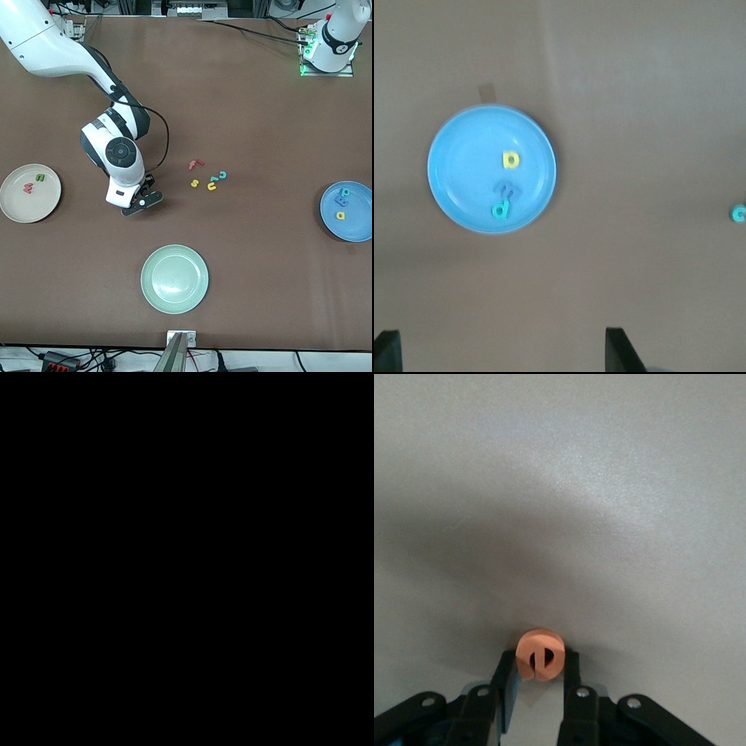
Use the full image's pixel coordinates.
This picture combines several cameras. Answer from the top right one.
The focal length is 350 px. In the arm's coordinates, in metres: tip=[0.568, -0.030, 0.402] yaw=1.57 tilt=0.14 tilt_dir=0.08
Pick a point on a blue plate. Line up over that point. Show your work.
Blue plate: at (462, 160)
Spot straight below the gripper: (517, 186)
Offset right in the image ≈ -0.084 m
Offset up in the image ≈ 0.043 m
Image right, in the arm's axes = (cos(yaw), sin(yaw)) = (cos(1.57), sin(1.57)) = (0.001, 1.000)
Image up, in the arm's axes = (-sin(yaw), cos(yaw)) = (-1.000, 0.001)
Move = offset right * image right + offset up * image up = -0.084 * (0.001, 1.000) + 0.043 * (-1.000, 0.001) = (-0.043, -0.084) m
Target = tip + move = (0.568, -0.030) + (-0.043, -0.084) = (0.525, -0.114) m
Length of the move = sqrt((-0.043)^2 + (-0.084)^2) = 0.094 m
Lined up already (within 0.02 m)? 0.094 >= 0.02, so no
